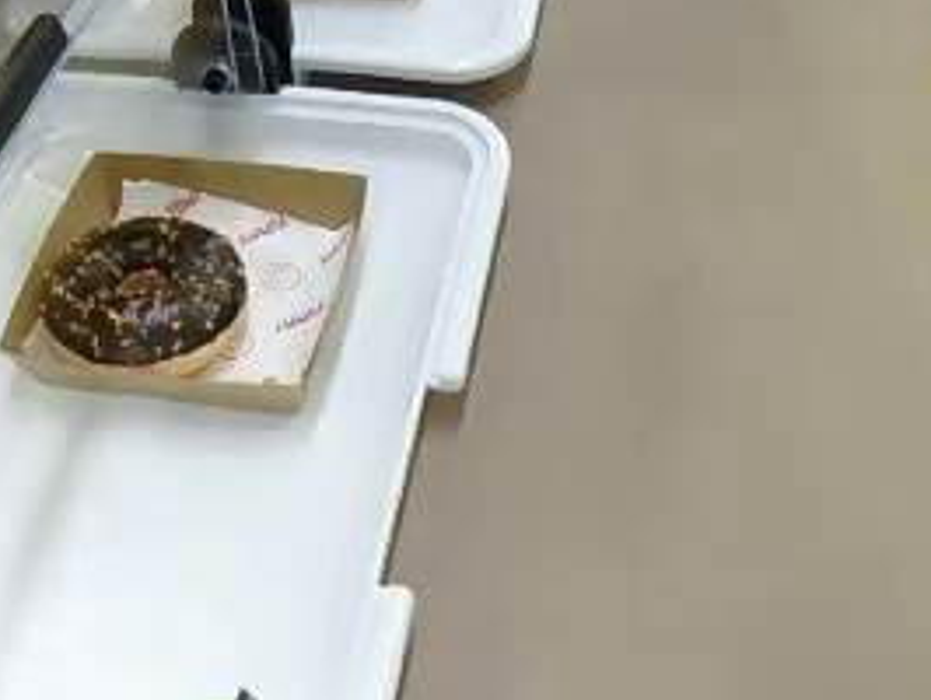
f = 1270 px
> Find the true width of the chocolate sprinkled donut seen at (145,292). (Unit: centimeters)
8.9 centimeters
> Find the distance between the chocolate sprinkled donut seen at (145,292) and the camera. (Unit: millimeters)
550 millimeters
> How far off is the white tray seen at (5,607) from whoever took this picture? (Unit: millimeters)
476 millimeters
